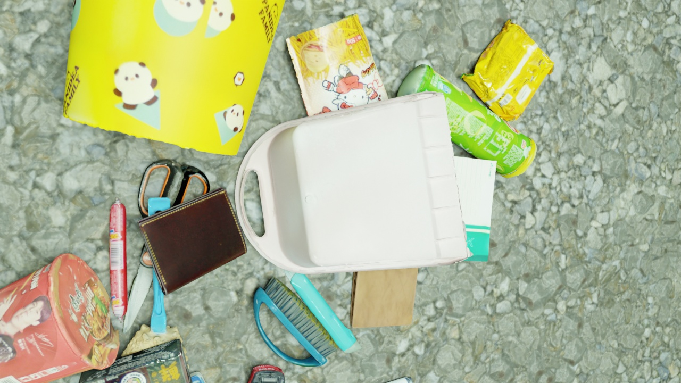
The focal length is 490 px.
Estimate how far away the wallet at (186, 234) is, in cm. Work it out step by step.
Edges: (151, 259), (239, 223)
Actual size across the line of sight ≈ 11.9 cm
Size in pixels = √((239 − 151)² + (259 − 223)²) = 95 px
Distance from the camera = focal length × actual size / size in pixels = 490 × 11.9 / 95 = 61.4 cm
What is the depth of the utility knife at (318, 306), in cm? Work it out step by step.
Edges: (292, 272), (353, 351)
Actual size across the line of sight ≈ 14.3 cm
Size in pixels = √((353 − 292)² + (351 − 272)²) = 100 px
Distance from the camera = focal length × actual size / size in pixels = 490 × 14.3 / 100 = 70.1 cm
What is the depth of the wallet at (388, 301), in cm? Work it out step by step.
Edges: (351, 297), (415, 297)
Actual size across the line of sight ≈ 9.5 cm
Size in pixels = 415 − 351 = 64 px
Distance from the camera = focal length × actual size / size in pixels = 490 × 9.5 / 64 = 72.7 cm
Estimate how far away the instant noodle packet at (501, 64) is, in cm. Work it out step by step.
Edges: (534, 41), (484, 102)
Actual size across the line of sight ≈ 12.2 cm
Size in pixels = √((534 − 484)² + (102 − 41)²) = 79 px
Distance from the camera = focal length × actual size / size in pixels = 490 × 12.2 / 79 = 75.7 cm
